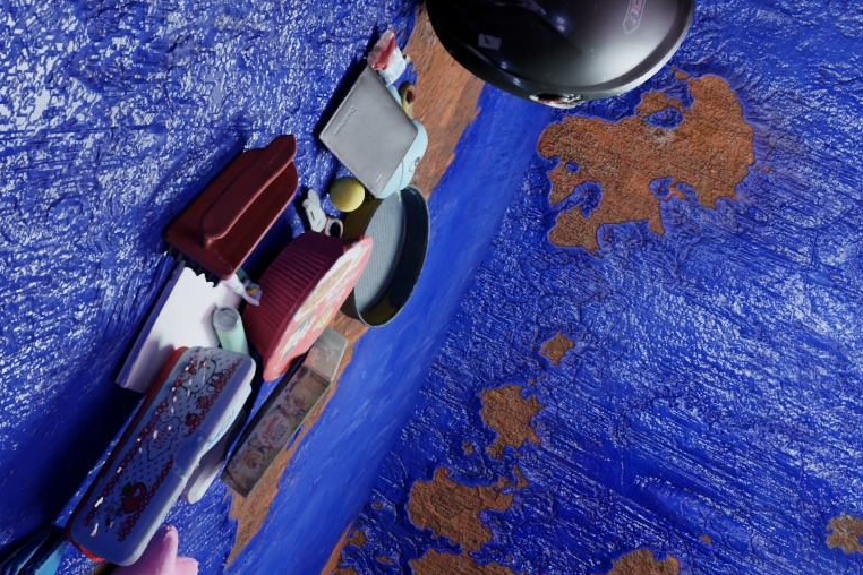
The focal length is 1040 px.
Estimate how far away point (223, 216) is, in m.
0.824
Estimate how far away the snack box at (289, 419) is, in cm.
126.1
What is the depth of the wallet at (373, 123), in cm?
109.0
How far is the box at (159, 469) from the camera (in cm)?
88.7
